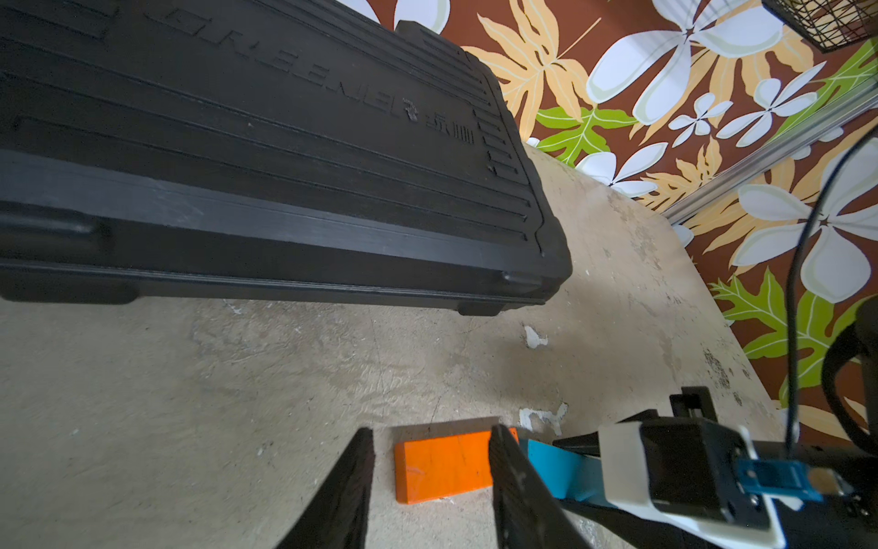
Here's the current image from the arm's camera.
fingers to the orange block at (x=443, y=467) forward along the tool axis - 2 in
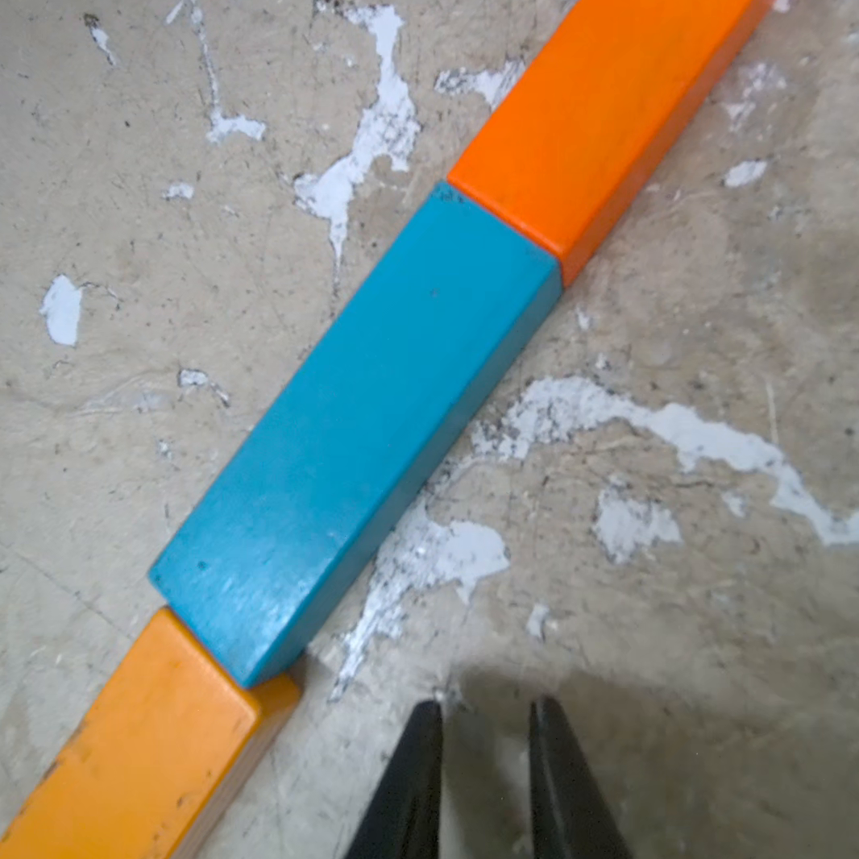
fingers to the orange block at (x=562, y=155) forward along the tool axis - 2 in
